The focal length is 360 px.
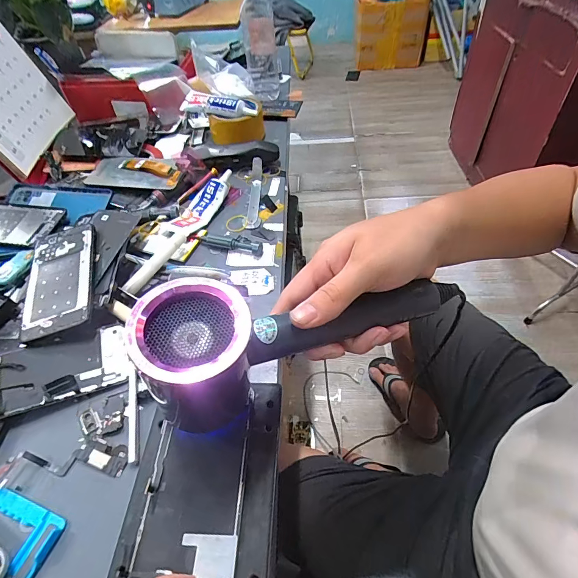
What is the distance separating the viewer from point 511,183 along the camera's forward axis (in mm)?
355

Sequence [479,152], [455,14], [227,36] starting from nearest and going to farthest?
1. [227,36]
2. [479,152]
3. [455,14]

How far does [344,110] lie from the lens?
2269mm

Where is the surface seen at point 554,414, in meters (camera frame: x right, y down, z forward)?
(0.249, 0.118, 0.338)

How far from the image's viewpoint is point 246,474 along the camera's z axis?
0.912ft

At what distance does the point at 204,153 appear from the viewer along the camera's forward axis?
0.565m

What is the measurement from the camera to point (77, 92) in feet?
2.171

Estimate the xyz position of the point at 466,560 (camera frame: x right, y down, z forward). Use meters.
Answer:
(0.201, 0.308, 0.408)

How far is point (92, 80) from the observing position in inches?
25.07

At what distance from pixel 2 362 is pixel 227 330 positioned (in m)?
0.273

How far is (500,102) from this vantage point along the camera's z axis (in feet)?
4.326

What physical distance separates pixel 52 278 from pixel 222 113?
37.5 cm

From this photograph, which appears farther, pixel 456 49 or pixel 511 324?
pixel 456 49

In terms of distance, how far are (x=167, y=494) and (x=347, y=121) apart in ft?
7.403

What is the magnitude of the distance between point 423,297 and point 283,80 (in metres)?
0.686

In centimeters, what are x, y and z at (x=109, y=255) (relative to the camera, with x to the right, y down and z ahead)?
(-21.2, -4.0, 42.4)

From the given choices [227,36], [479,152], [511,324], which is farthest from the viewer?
[479,152]

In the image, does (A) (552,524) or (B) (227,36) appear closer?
(A) (552,524)

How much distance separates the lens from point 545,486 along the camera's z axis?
294 mm

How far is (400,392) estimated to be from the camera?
0.950 meters

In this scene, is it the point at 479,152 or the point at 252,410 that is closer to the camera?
the point at 252,410

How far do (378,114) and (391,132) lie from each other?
0.232 metres

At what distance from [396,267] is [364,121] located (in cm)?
214.0
